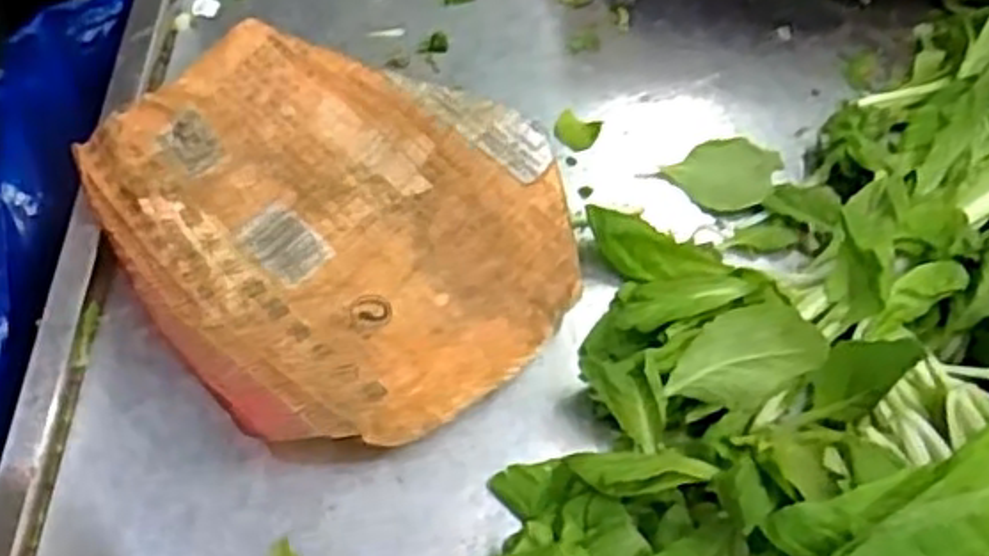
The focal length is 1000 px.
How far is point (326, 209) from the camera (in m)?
0.576
